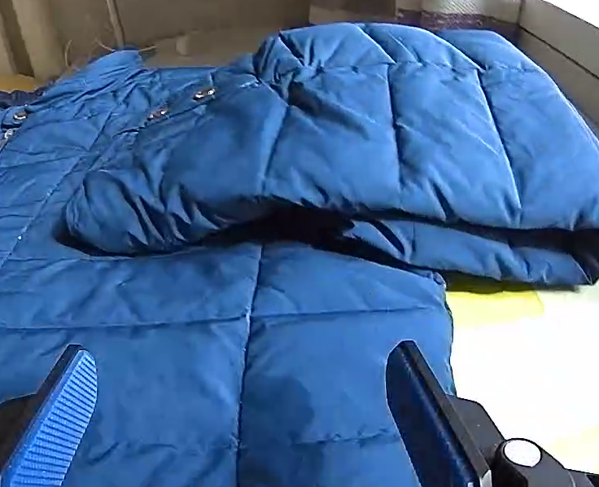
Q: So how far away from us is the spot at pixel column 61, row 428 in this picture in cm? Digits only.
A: 8.8
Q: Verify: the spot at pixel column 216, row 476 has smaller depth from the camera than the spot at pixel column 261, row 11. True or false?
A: True
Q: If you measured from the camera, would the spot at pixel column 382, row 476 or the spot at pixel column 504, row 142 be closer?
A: spot at pixel column 382, row 476
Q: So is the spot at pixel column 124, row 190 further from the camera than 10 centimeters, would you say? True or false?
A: True
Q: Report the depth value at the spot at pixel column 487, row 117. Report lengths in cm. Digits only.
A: 21.3
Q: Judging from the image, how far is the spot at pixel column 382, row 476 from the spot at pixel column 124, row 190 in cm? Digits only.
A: 15.9
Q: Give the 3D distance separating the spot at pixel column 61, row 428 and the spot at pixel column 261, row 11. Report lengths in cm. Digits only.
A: 111.2
